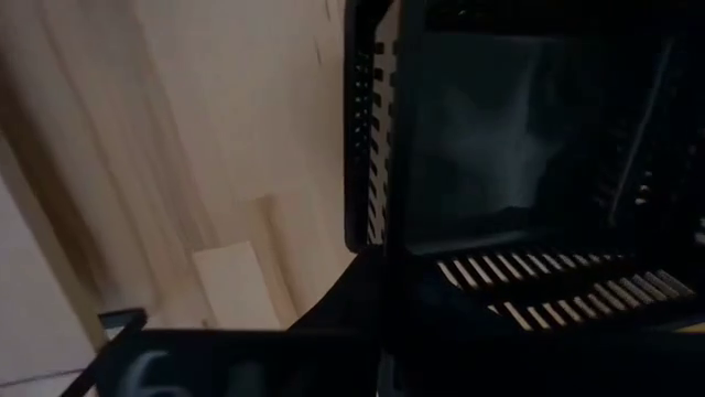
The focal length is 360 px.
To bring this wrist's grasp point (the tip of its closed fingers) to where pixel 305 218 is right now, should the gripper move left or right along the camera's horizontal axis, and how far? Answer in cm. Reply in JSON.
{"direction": "left", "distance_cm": 4.2}

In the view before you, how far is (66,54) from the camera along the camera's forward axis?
0.20 m

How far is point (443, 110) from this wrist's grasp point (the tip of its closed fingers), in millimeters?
91

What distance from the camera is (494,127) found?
0.17 meters

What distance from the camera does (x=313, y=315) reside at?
0.06m

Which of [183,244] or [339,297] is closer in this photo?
[339,297]

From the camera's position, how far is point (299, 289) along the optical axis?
248mm

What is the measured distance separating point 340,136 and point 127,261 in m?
0.17

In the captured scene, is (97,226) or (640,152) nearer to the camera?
(640,152)

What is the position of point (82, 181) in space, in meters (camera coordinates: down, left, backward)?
(-0.013, 0.171, -0.221)

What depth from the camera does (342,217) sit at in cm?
23.3

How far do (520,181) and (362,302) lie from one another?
145 millimetres

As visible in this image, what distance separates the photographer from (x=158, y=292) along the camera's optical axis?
0.806 ft

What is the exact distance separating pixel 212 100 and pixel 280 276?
0.12m

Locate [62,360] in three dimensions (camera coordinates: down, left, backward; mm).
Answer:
(93, 172, -208)

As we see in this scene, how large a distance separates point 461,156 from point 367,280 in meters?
0.12

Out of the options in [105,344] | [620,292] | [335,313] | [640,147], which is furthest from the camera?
[105,344]

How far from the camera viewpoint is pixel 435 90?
16.4 centimetres

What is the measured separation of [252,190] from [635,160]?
0.688 feet

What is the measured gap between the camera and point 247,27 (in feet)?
0.65

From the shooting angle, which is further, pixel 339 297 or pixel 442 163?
pixel 442 163

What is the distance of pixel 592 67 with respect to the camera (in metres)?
0.17

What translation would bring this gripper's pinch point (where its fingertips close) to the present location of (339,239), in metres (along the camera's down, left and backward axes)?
(0.006, 0.020, -0.128)

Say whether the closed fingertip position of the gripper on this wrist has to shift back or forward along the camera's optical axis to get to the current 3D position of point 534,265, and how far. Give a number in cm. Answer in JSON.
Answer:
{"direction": "forward", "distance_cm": 4.3}

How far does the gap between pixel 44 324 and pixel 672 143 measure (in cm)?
33.8

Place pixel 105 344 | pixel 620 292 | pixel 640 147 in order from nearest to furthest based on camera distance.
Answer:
pixel 620 292 → pixel 640 147 → pixel 105 344

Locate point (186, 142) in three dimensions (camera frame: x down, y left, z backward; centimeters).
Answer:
(-3.6, 10.2, -21.5)
